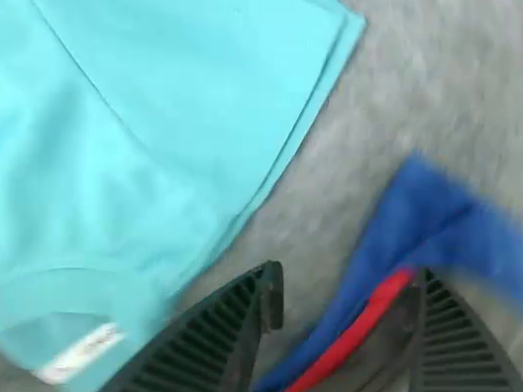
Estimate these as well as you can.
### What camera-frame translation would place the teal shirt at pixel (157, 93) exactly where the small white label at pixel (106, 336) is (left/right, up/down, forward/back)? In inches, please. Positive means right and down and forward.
(-1.3, +4.5, +0.8)

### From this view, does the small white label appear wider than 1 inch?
no

